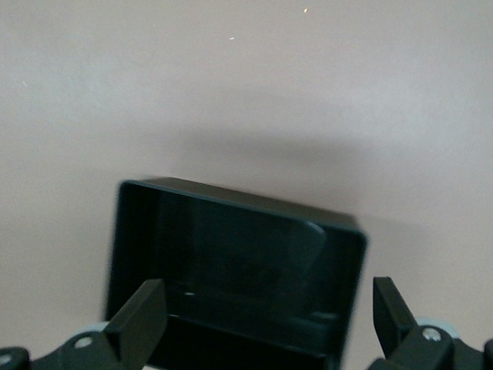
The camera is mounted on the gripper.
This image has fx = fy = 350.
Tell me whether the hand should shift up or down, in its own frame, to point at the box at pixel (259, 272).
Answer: It's down.
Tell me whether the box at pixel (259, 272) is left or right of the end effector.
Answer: Left!
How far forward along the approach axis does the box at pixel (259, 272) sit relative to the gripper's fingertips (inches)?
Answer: About 13.3 in, forward only.
